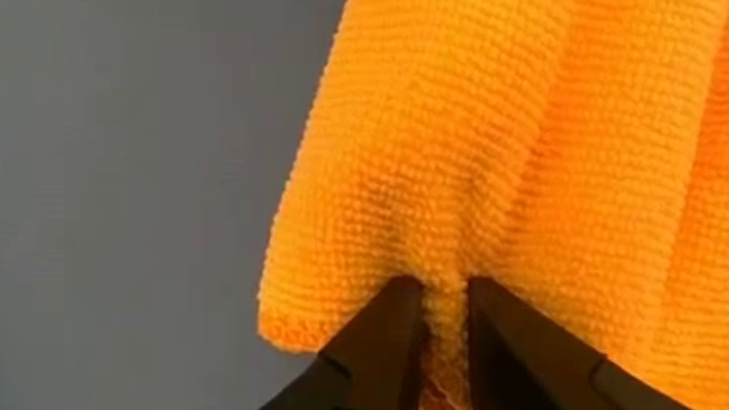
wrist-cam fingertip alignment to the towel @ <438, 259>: left 0.0 cm, up 0.9 cm
